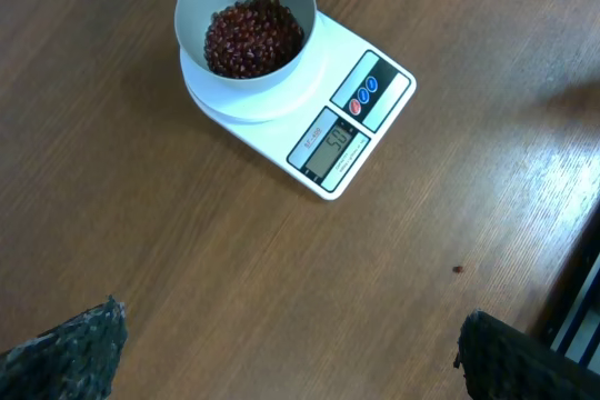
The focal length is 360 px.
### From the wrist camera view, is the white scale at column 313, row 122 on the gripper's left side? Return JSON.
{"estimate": false}

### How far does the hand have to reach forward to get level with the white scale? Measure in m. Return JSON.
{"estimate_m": 0.276}

